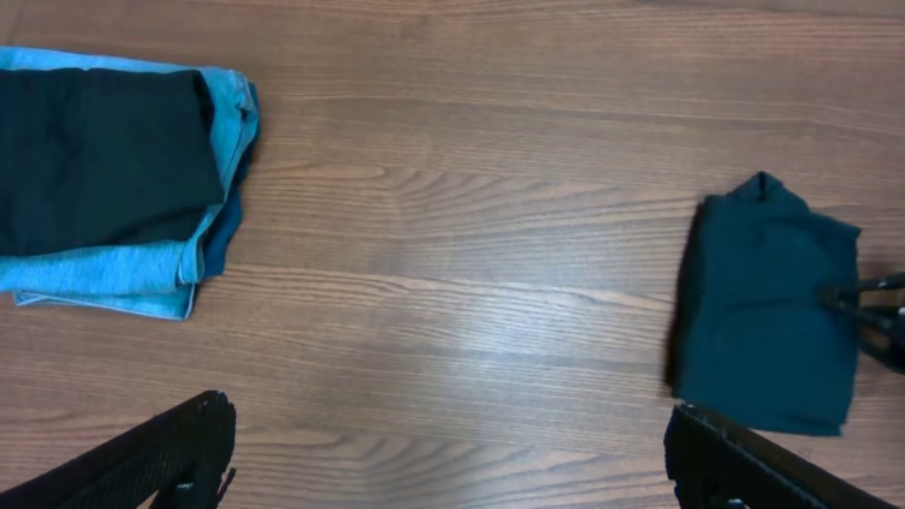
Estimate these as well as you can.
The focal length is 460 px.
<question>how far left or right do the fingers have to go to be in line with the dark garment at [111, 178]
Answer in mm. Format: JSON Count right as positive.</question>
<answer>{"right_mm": -298}</answer>
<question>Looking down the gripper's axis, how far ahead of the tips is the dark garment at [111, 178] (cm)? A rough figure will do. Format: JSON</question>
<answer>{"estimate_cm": 31}</answer>
